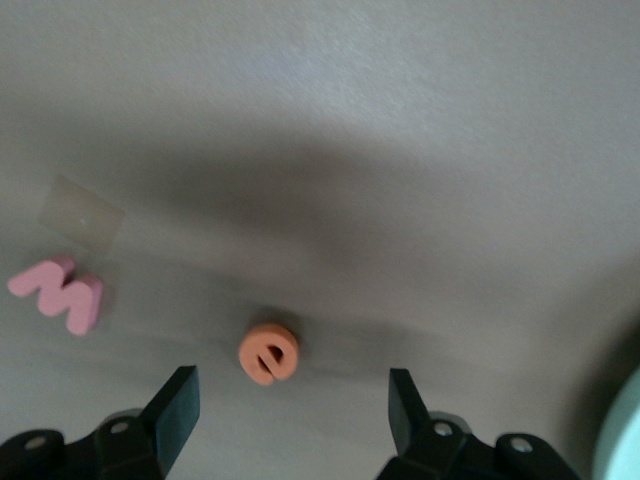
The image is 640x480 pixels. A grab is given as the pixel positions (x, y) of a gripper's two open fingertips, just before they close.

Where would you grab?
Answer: [[39, 325], [95, 251]]

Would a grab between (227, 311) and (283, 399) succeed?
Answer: Yes

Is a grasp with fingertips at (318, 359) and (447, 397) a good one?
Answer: No

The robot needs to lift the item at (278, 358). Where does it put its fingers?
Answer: [[217, 340], [321, 361]]

